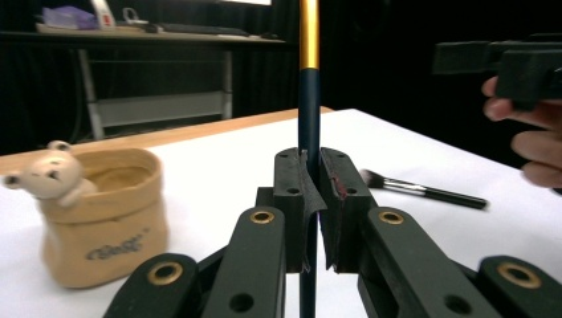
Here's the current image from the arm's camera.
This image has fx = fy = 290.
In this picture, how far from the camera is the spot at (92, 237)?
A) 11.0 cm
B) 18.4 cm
B)
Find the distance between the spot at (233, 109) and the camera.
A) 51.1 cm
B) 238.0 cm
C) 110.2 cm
B)
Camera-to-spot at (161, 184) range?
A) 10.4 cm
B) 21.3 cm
B)
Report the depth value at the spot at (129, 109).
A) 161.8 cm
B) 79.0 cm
A)
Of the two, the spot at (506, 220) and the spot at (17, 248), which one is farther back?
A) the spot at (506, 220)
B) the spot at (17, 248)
A)
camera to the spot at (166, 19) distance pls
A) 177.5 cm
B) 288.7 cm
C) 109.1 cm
A)
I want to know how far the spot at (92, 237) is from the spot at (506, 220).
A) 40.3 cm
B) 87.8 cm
A)
